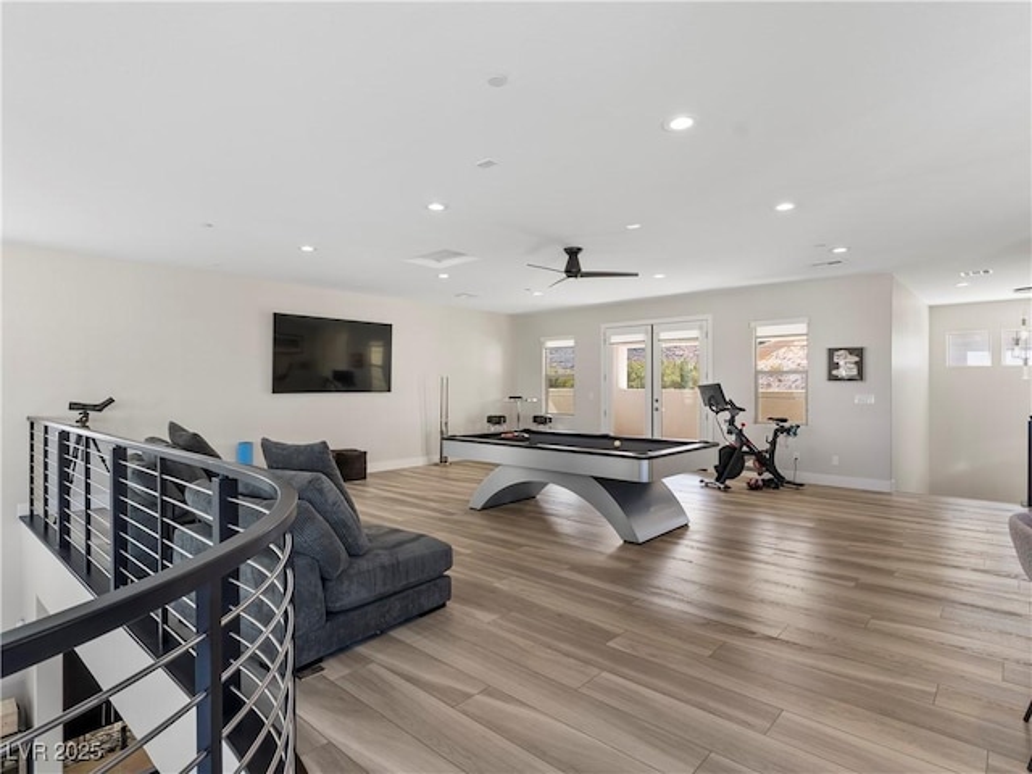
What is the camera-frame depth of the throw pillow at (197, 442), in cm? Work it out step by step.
Opposite edges: (167, 431), (221, 457)
Real size parallel to the image plane ≈ 43.8 cm
Size in pixels = √((221 - 167)² + (457 - 431)²) = 60 px
Focal length ≈ 560 px
Distance = focal length · real size / size in pixels = 560 · 43.8 / 60 = 408.8 cm
